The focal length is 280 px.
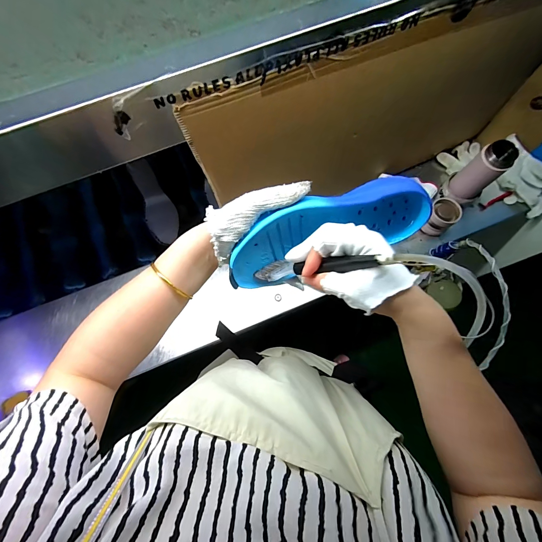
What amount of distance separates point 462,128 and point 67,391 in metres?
0.89

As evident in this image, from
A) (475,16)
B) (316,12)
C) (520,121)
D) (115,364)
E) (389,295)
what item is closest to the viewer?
(389,295)

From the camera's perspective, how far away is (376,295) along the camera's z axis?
0.808ft

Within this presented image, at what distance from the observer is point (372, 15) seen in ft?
1.10

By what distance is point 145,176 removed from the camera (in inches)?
28.38

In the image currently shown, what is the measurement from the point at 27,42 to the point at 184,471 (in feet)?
1.60

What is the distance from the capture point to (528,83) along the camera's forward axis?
57.4 centimetres

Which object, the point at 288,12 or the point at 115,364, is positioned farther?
the point at 288,12

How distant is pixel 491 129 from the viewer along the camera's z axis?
70.1cm

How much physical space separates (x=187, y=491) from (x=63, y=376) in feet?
0.54

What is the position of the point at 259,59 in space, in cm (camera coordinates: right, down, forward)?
(-1.4, -24.5, 32.9)

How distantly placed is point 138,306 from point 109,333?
0.120 feet

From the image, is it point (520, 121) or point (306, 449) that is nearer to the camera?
point (306, 449)

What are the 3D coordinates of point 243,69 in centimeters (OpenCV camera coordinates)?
(-3.2, -23.5, 33.2)

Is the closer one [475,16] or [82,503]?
[82,503]

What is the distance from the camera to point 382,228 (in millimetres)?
363

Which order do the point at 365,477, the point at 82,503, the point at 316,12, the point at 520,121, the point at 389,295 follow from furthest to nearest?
the point at 520,121
the point at 316,12
the point at 389,295
the point at 365,477
the point at 82,503

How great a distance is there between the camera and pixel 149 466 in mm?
200

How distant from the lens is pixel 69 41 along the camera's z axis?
0.33 m

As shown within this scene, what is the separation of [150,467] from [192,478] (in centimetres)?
3.0

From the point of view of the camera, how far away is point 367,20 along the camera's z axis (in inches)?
13.37

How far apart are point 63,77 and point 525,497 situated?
1.973 ft

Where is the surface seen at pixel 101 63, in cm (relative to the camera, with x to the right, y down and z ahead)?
(-19.1, -23.3, 31.9)
